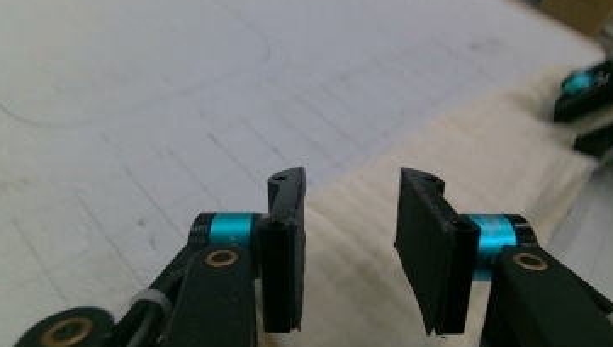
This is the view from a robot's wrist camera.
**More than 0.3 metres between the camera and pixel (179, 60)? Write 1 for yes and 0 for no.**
0

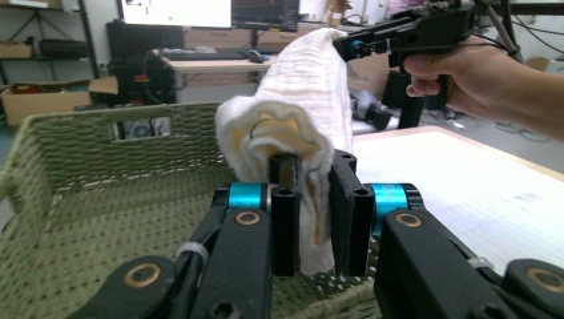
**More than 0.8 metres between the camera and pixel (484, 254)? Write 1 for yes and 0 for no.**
0

